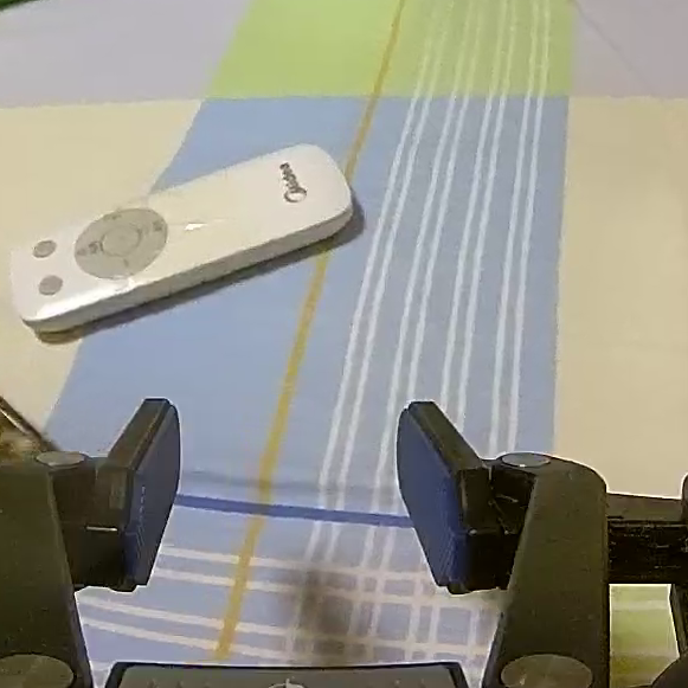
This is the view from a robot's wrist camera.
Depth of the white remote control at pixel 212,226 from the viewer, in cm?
28.6 cm, roughly.
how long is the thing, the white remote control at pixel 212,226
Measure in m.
It's 0.115 m long.
